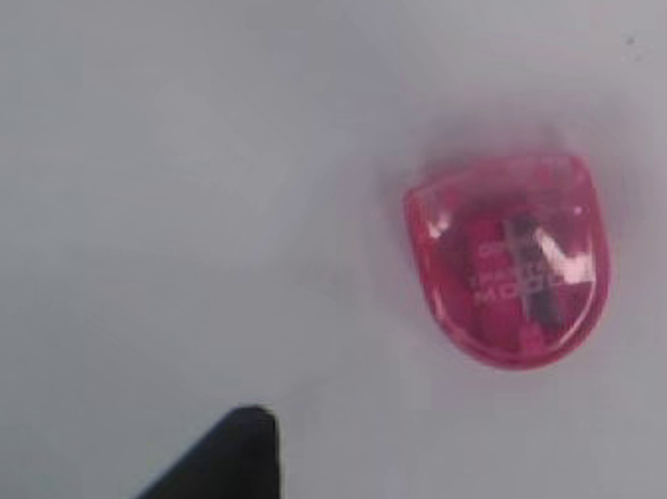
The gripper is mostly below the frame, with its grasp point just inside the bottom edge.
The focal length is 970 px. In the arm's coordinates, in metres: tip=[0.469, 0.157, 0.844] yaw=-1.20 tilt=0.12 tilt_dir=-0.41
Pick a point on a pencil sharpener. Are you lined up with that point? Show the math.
Pencil sharpener: at (509, 242)
Where the gripper would land: (449, 290)
Gap right in the picture ≈ 0.012 m
Gap up in the picture ≈ 0.008 m
Picture right, in the arm's axes = (cos(yaw), sin(yaw)) = (cos(-1.20), sin(-1.20)) = (0.362, -0.932)
Picture up, in the arm's axes = (-sin(yaw), cos(yaw)) = (0.932, 0.362)
Move = gap right × picture right + gap up × picture up = 0.012 × (0.362, -0.932) + 0.008 × (0.932, 0.362) = (0.012, -0.008) m
Target = tip + move = (0.469, 0.157) + (0.012, -0.008) = (0.481, 0.149) m
Distance to move = √(0.012² + (-0.008)²) = 0.014 m
Lined up (within 0.02 m)? 0.014 < 0.02, so yes
